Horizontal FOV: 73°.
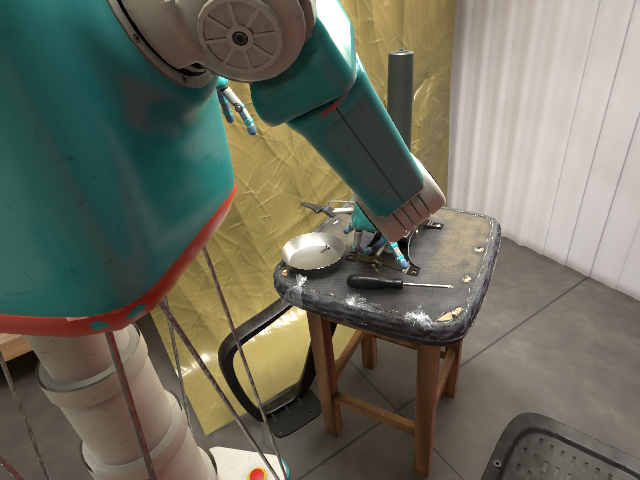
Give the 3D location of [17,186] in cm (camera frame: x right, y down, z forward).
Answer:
(-17.8, -3.1, 25.2)

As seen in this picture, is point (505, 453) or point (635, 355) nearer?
point (505, 453)

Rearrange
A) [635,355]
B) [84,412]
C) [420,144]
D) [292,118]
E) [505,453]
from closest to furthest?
[292,118] → [84,412] → [505,453] → [635,355] → [420,144]

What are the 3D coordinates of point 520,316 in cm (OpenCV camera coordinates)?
(78.7, 30.0, 168.3)

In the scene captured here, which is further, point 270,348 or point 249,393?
point 270,348

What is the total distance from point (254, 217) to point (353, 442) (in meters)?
0.85

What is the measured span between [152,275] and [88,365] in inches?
10.08

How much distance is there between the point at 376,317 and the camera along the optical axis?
2.742 ft

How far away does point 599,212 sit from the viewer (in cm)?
168.5

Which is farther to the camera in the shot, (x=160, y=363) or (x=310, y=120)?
(x=160, y=363)

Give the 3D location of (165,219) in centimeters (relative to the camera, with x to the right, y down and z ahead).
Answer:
(-12.2, -1.6, 33.8)

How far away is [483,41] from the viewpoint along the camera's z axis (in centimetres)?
182.4

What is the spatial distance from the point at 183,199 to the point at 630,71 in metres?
1.65

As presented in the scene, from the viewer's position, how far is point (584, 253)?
180.6cm

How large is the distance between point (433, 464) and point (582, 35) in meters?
1.51

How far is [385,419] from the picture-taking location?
1170mm

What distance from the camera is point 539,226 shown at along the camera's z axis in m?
1.94

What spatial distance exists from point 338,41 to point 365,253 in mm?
642

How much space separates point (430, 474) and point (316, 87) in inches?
48.24

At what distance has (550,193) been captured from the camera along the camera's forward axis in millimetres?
1832

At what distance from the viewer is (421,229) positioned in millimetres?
1046

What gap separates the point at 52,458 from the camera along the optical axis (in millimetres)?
1373

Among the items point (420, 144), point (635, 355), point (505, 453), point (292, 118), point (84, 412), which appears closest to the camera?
point (292, 118)
